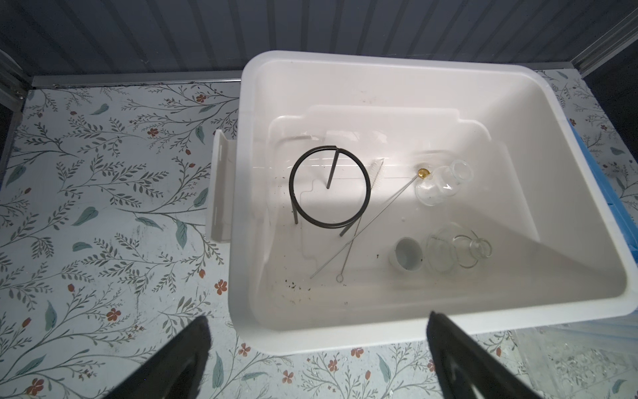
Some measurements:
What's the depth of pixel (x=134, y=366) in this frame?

26.3 centimetres.

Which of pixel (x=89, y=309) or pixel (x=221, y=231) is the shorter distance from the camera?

Pixel (x=221, y=231).

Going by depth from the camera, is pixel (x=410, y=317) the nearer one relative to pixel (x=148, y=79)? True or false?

True.

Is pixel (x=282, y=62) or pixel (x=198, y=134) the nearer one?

Pixel (x=282, y=62).

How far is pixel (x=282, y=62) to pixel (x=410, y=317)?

22.8 centimetres.

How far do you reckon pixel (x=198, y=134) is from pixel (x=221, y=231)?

25.3 centimetres.

